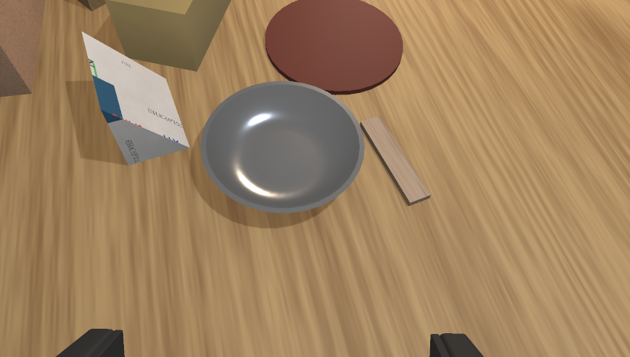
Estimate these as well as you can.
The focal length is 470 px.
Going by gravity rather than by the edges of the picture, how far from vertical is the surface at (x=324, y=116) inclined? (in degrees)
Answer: 48
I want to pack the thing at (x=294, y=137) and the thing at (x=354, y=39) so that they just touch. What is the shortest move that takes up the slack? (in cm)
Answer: 2.0
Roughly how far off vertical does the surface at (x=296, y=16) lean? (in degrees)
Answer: 90
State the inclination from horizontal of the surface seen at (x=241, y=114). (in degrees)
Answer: 43
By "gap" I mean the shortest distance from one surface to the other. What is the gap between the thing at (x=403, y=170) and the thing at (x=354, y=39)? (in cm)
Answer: 2.6
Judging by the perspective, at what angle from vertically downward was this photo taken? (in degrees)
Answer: 32
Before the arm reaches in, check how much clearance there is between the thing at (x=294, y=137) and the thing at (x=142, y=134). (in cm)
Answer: 2.0
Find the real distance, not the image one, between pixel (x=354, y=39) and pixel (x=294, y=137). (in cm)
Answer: 10.2
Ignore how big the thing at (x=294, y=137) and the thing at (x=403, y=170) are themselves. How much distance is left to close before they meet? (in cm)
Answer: 1.6
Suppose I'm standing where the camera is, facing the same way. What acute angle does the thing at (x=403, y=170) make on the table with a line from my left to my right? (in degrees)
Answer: 66
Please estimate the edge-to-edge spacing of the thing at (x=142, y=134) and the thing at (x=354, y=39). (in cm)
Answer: 7.4
